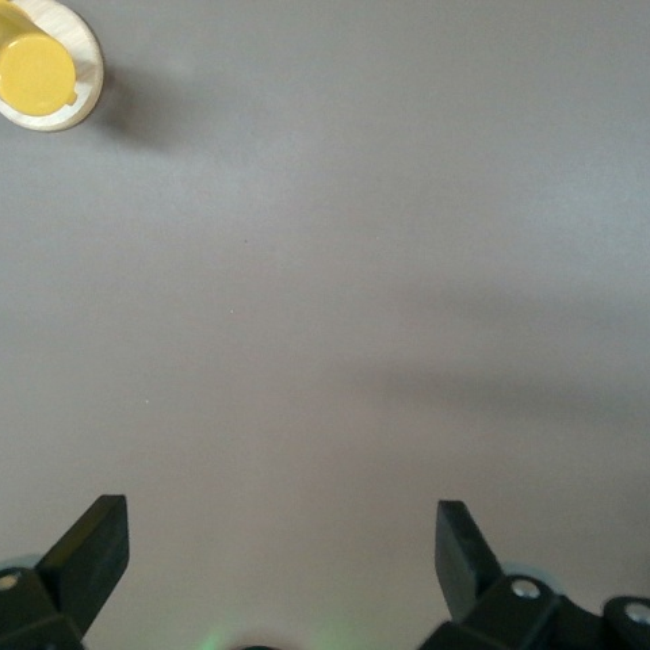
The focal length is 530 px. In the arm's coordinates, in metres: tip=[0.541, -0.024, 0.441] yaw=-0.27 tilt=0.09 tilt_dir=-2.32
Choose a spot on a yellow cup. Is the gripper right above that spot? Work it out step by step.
Yellow cup: at (6, 54)
Spot straight below the gripper: (322, 320)
Error right in the image ≈ -0.235 m
Error up in the image ≈ 0.236 m
Image right, in the arm's axes = (cos(yaw), sin(yaw)) = (cos(-0.27), sin(-0.27)) = (0.964, -0.267)
Image up, in the arm's axes = (-sin(yaw), cos(yaw)) = (0.267, 0.964)
Move = error right · image right + error up · image up = -0.235 · (0.964, -0.267) + 0.236 · (0.267, 0.964) = (-0.164, 0.290) m
New position = tip + move = (0.541, -0.024) + (-0.164, 0.290) = (0.377, 0.266) m
Length of the move = √((-0.164)² + 0.290²) = 0.333 m
Lined up (within 0.02 m)? 0.333 ≥ 0.02, so no
